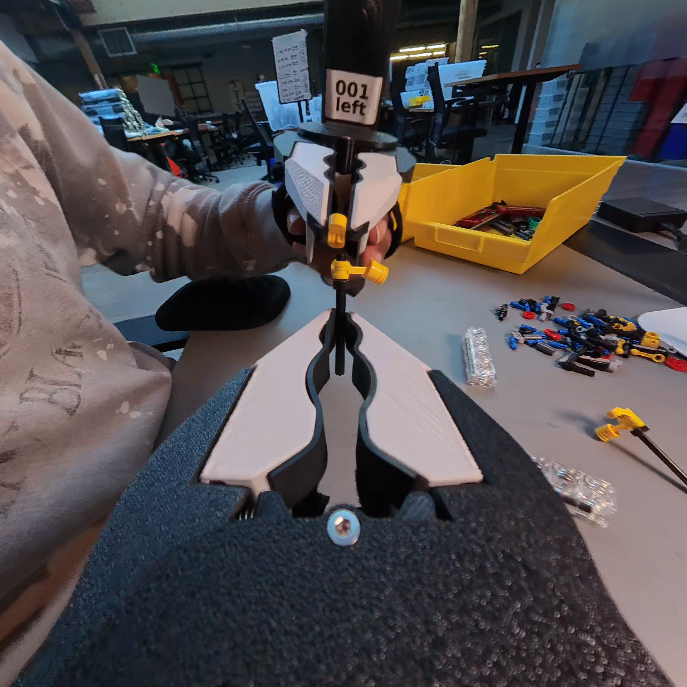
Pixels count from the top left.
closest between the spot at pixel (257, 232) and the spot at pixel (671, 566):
The spot at pixel (671, 566)
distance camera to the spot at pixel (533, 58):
174.5 in
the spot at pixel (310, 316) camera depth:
15.1 in
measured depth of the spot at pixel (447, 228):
17.2 in
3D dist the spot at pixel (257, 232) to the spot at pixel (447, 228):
11.3 in
